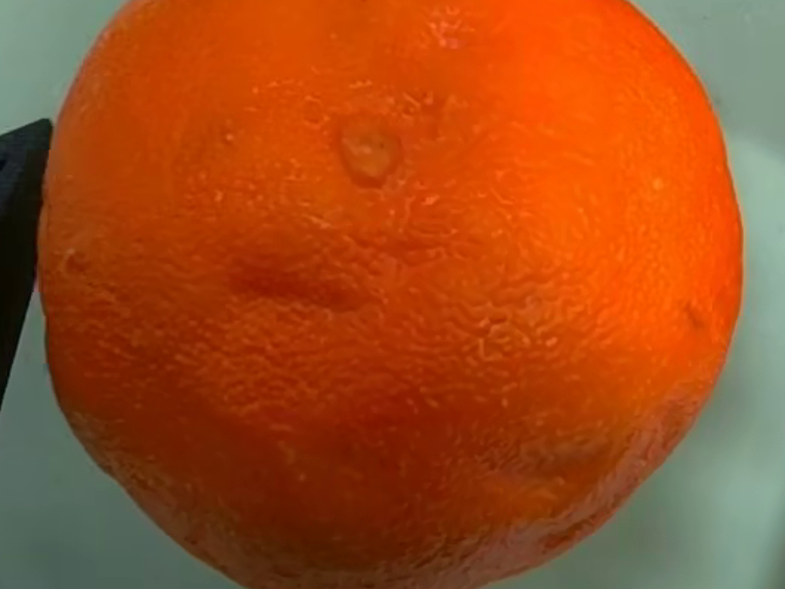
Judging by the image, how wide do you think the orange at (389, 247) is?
About 6 centimetres
